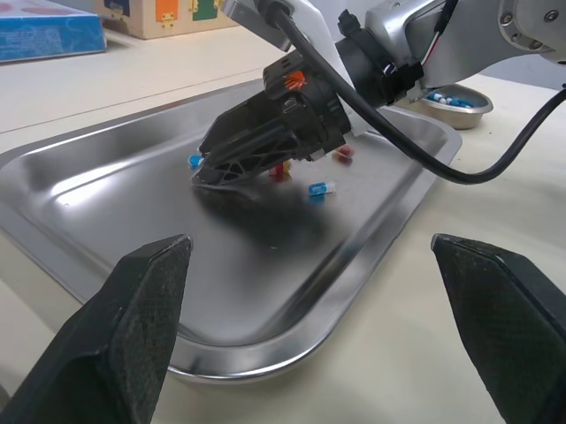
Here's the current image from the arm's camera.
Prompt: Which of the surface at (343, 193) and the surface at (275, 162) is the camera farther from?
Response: surface at (343, 193)

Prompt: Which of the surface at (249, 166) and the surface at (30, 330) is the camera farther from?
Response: surface at (249, 166)

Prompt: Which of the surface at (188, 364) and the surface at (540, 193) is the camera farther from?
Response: surface at (540, 193)

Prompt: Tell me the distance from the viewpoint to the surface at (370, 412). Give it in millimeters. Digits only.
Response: 124

